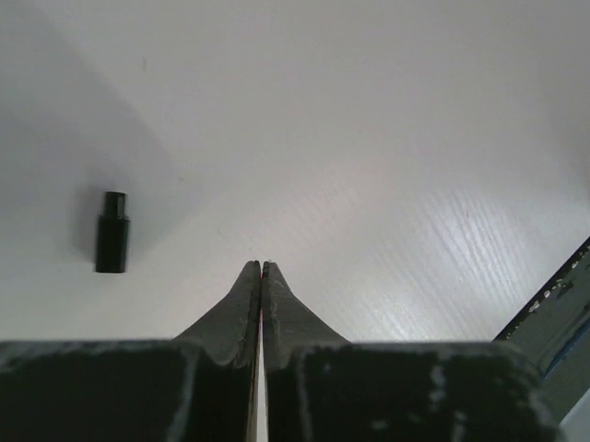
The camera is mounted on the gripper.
(1) Which sits in front relative to the camera, pixel 380,53 or pixel 536,238?
Solution: Pixel 380,53.
(2) Is the gap between the camera and pixel 312,160 smaller than 110 millimetres?
Solution: No.
(3) How far into the scene is pixel 23,134, counting from the camera? (Unit: millimeters) A rough figure will do. Write numbers in words.
Solution: One hundred forty-five millimetres.
(4) Checking: how far is pixel 545,93 from my camera right now? (Unit: millimeters) A rough figure will do. Write numbers in words.
Solution: Two hundred sixty-eight millimetres.
(5) Can you tell how far pixel 222,175 is from the camera? (Unit: millimeters) A rough figure will do. Write numbers in words.
Solution: One hundred eighty-three millimetres.
(6) Let me know the depth of pixel 302,135. (Unit: millimeters) A rough figure will do. Write numbers in words.
Solution: One hundred ninety-eight millimetres.
(7) How far are pixel 23,134 and pixel 302,135 from each other? (Unit: millimeters) A rough figure will do. Write numbers in words.
Solution: One hundred twenty-one millimetres.
